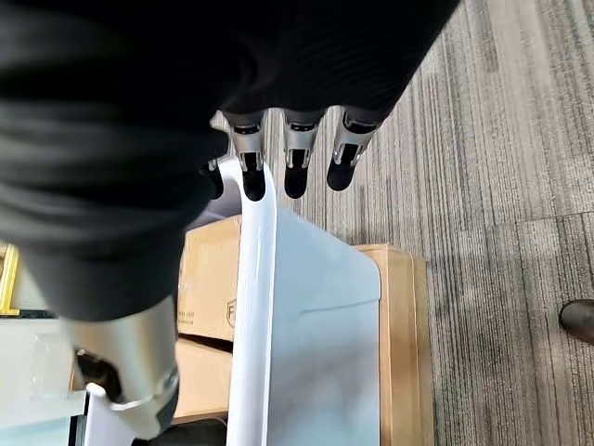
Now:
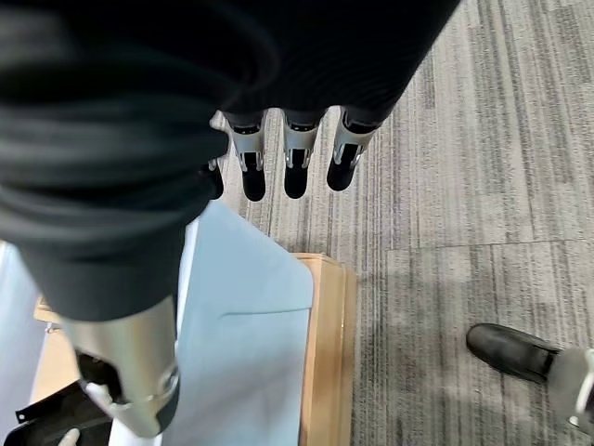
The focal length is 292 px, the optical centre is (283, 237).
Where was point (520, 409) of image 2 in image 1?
out of view
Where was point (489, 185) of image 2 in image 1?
[573, 147]
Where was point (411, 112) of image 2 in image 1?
[471, 79]
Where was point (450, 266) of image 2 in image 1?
[534, 241]
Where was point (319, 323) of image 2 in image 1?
[391, 313]
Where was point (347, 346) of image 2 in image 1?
[422, 334]
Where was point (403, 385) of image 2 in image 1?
[488, 371]
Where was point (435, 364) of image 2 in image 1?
[524, 348]
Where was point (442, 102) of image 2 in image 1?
[506, 62]
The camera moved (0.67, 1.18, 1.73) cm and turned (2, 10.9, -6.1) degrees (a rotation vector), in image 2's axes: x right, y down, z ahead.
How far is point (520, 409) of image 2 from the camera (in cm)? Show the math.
In image 1: out of view, so can't triangulate
Depth ~ 42.9 cm
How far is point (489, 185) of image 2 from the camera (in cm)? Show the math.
In image 1: (573, 147)
Lens distortion: small
Without the rotation = (573, 147) rotated by (-2, -10.9, 6.1) degrees = (483, 194)
Shift in y = 194 - 185 = 9 px, too small to triangulate
Depth ~ 52.2 cm
